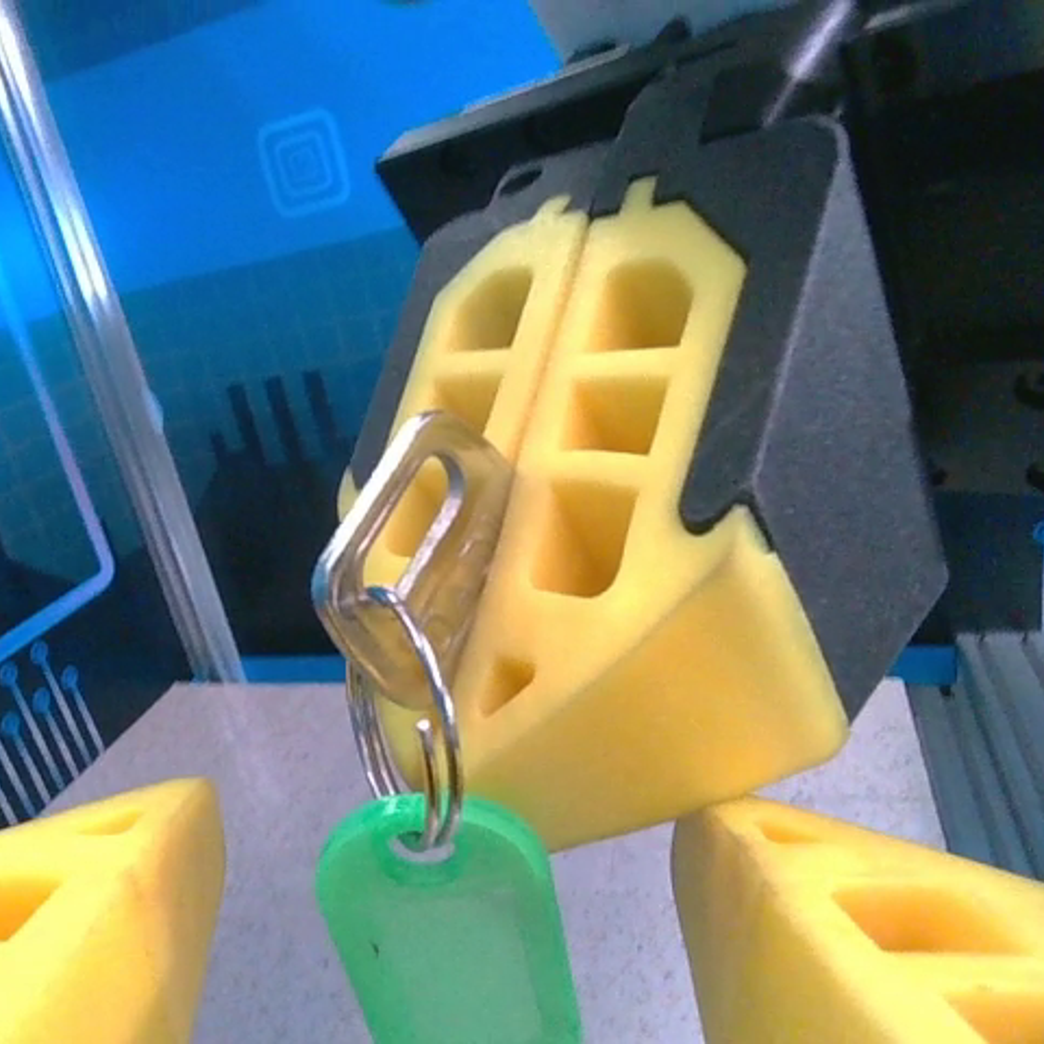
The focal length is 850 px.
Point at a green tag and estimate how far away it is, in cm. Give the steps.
Position in the image: (449, 936)
Edge pixels: (338, 948), (558, 905)
Apparent span = sqrt((558 - 338)^2 + (948 - 905)^2) = 224 px
True span: about 2.2 cm
Distance from the camera = focal length * true span / apparent span = 850 * 2.2 / 224 = 8.3 cm
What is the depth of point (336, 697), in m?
0.819
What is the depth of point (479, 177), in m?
0.119
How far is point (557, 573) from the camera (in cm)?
8.0
